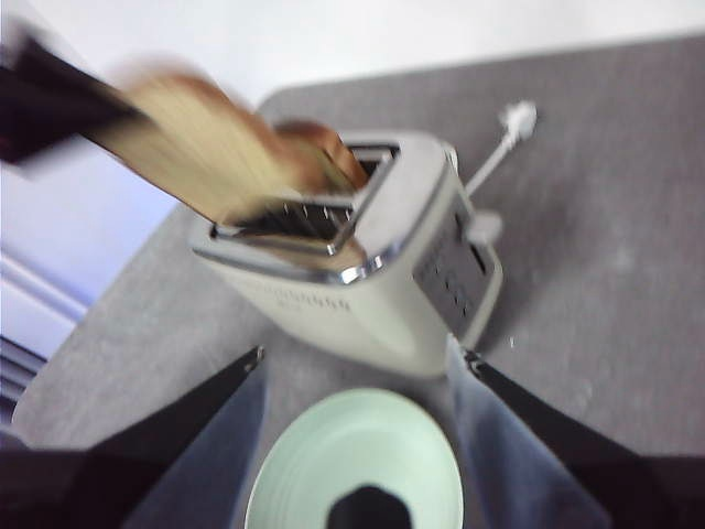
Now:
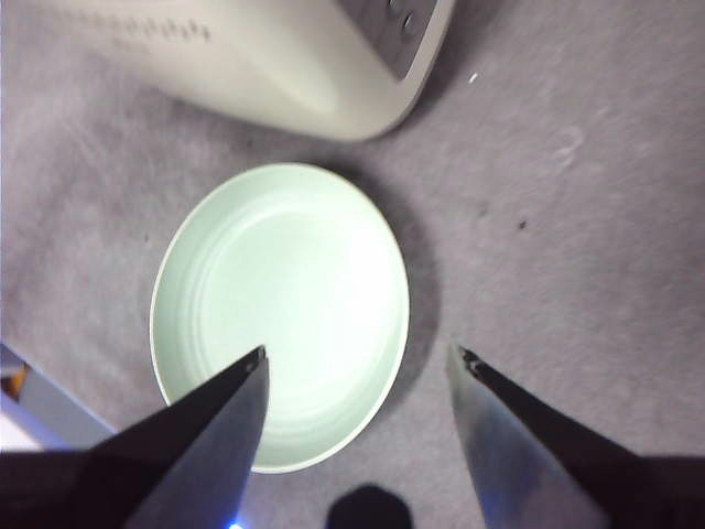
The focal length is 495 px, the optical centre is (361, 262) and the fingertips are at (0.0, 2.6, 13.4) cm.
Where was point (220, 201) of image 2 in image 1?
[315, 415]
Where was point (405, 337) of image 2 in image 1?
out of view
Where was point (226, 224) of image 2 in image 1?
[318, 434]
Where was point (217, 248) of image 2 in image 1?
[308, 454]
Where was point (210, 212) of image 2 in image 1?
[306, 424]
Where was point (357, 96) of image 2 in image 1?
[430, 348]
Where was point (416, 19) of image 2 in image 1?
[472, 304]
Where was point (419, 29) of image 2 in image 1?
[473, 310]
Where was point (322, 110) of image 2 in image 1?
[405, 355]
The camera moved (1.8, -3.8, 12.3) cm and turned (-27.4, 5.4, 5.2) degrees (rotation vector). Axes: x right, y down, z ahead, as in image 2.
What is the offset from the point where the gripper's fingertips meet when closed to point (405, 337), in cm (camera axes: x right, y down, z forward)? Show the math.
Same point in image 1: out of view, so can't triangulate
Depth ≈ 28.0 cm
Right of the camera = (x − centre x) × depth ÷ focal length = (405 − 361) × 28.0 ÷ 495 = 2.5 cm
Down from the camera = (y − centre y) × depth ÷ focal length = (337 − 262) × 28.0 ÷ 495 = 4.2 cm
From the fingertips = (right, down, depth) − fingertips = (2.5, 4.2, 28.0) − (0.0, 2.6, 13.4) = (2.5, 1.6, 14.6) cm
Would the fingertips close on that exact spot? no
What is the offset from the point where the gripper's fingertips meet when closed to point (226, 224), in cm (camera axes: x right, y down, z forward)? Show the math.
Same point in image 1: (318, 434)
Lens distortion: small
Corrected for the turn = (318, 434) rotated by (27.4, -5.4, -5.2) degrees = (277, 196)
Disparity in x = 277 − 226 = 51 px
Pixels from centre = 277 − 361 = -84 px
Depth = (focal length × move right − pixels from centre × move ahead) ÷ disparity = (495 × 1.8 − (-84) × 12.3) ÷ 51 = (891 − (-1033.2)) ÷ 51 = 1924.2 ÷ 51 = 37.7 cm
Right of the camera = (x − centre x) × depth ÷ focal length = (226 − 361) × 37.7 ÷ 495 = -10.3 cm
Down from the camera = (y − centre y) × depth ÷ focal length = (224 − 262) × 37.7 ÷ 495 = -2.9 cm
From the fingertips = (right, down, depth) − fingertips = (-10.3, -2.9, 37.7) − (0.0, 2.6, 13.4) = (-10.3, -5.5, 24.3) cm
Would the fingertips close on that exact spot? no
